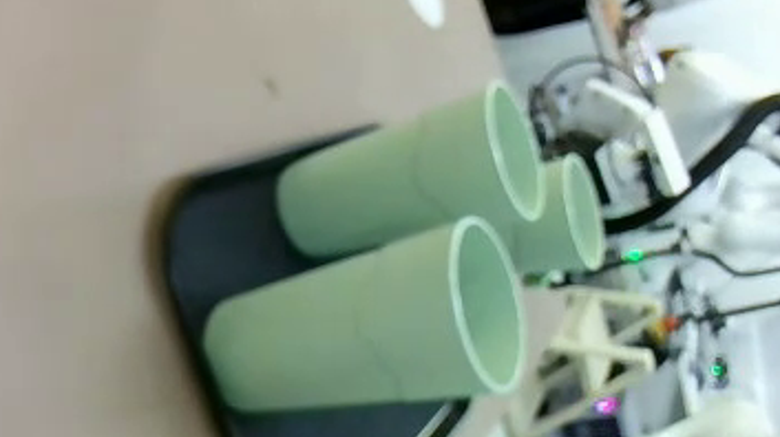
1. How big is the cup near (412, 321) along its longest side? A rough figure will do. Tell me briefly.
170 millimetres end to end.
2. Hey, how wide's the cup near (412, 321)? A rough figure will do. Tell me briefly.
72 millimetres wide.
